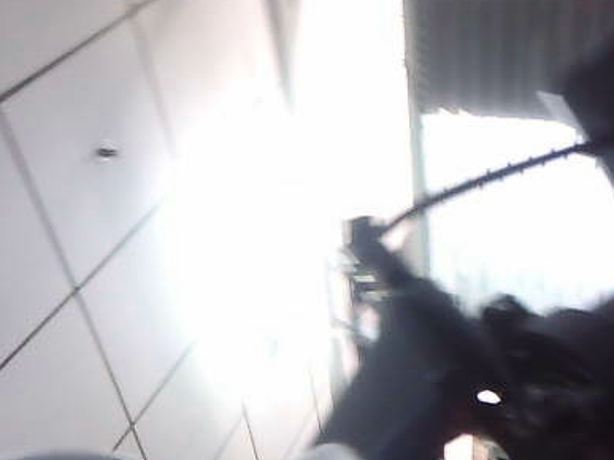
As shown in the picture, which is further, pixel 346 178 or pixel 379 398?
pixel 346 178

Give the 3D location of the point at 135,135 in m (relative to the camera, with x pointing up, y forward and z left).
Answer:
(0.266, 2.007, 0.483)

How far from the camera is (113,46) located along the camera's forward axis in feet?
6.161

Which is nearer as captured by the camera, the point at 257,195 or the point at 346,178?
the point at 257,195

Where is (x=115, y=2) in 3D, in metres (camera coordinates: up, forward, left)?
(0.594, 1.860, 0.501)

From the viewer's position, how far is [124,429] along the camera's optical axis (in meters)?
2.149

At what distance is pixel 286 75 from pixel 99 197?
0.680 metres

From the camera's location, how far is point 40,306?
1.776 meters

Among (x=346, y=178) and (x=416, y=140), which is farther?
(x=346, y=178)

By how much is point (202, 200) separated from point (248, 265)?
0.428m

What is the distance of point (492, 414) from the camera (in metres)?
0.190

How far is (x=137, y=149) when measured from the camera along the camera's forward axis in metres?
2.023

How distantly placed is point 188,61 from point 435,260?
1015 mm

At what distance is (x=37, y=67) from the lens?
1.659 meters

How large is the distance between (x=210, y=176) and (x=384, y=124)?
83.1 cm

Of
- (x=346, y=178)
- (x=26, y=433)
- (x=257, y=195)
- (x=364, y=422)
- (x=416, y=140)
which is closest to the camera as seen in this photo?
(x=364, y=422)

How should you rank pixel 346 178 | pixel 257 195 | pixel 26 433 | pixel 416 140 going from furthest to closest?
1. pixel 346 178
2. pixel 257 195
3. pixel 416 140
4. pixel 26 433

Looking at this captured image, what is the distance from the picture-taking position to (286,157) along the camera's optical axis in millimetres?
2823

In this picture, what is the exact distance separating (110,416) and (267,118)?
1.194 m

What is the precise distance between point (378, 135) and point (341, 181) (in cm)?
29.7

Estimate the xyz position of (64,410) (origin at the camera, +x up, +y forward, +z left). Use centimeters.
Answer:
(-48.4, 190.5, 65.2)

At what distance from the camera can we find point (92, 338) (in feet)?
6.452

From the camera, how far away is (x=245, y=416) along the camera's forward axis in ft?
9.323
